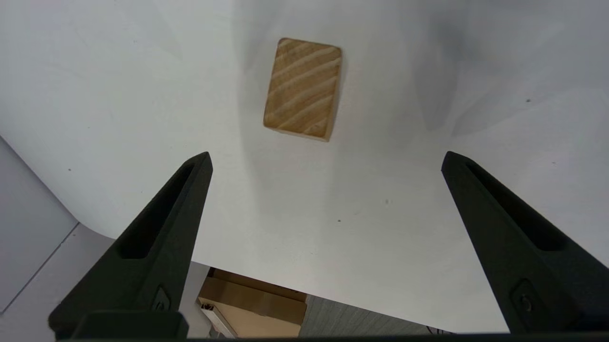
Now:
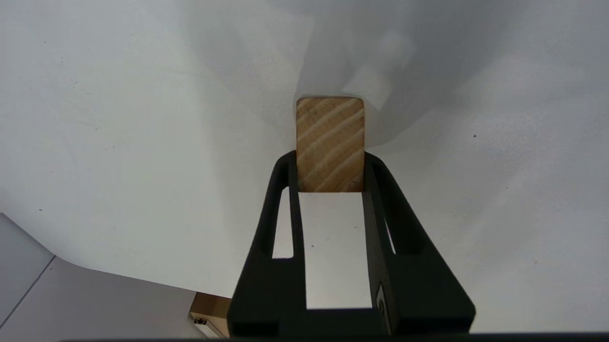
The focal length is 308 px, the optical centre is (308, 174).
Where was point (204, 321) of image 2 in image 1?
[211, 307]
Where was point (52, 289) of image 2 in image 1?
[74, 255]
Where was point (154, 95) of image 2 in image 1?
[200, 45]
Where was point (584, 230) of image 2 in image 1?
out of view
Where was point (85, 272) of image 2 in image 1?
[105, 242]
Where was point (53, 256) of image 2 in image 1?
[77, 223]
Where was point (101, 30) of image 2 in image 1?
out of view
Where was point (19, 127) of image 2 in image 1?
[61, 79]
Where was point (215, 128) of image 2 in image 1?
[258, 83]
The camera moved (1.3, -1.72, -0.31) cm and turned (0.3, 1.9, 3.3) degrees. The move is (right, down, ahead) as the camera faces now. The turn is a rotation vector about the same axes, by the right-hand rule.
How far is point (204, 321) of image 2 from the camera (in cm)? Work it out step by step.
In image 1: (211, 307)
Lens distortion: small
With the camera's turn undone = (211, 307) rotated by (-0.3, -1.9, -3.3) degrees = (207, 316)
Parallax in y = 316 - 321 = -5 px, too small to triangulate
Depth by eye ≈ 87.6 cm
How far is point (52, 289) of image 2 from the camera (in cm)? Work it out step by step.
In image 1: (74, 255)
Lens distortion: small
With the camera's turn undone = (74, 255) rotated by (-0.3, -1.9, -3.3) degrees = (62, 273)
Parallax in y = 273 - 289 = -16 px
Pixels from centre = 273 - 174 = 99 px
Depth = (focal length · move down - pixels from centre · move ahead) / parallax = (308 · (-1.72) - 99 · (-0.31)) / (-16) = (-529.76 - (-30.69)) / (-16) = -499.07 / (-16) = 31.2 cm
